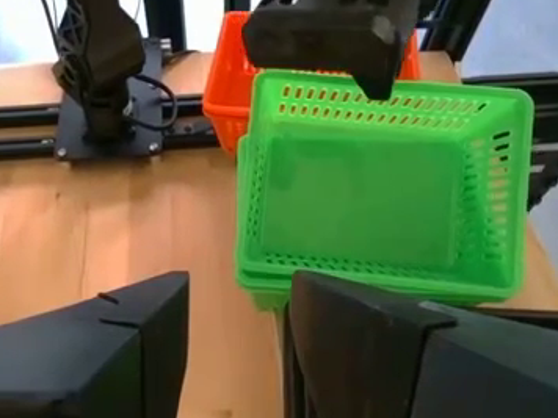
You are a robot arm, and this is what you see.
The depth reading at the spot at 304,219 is 345 mm.
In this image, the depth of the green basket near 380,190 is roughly 350 mm.
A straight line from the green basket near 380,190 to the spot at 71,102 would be 449 mm long.
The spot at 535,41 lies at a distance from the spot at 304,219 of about 1961 mm.
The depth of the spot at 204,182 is 601 mm.
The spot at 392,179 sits 351 mm from the camera.
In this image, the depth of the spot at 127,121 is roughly 588 mm.
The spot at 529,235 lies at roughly 417 mm from the camera.
